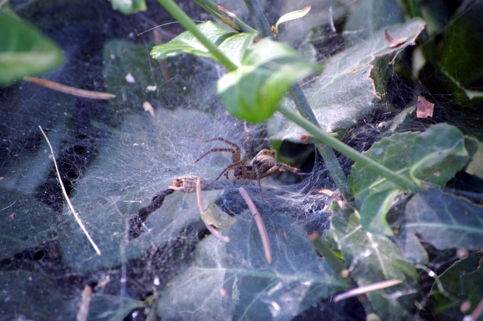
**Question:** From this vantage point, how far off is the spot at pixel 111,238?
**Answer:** 9.4 centimetres

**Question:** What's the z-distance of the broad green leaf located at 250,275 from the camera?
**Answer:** 8.5 centimetres

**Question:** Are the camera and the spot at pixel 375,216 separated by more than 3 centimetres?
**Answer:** yes

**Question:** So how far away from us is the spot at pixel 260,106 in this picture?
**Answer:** 4.9 centimetres

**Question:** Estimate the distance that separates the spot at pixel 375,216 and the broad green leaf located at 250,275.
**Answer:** 3.6 centimetres

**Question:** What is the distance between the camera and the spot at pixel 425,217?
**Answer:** 6.8 centimetres

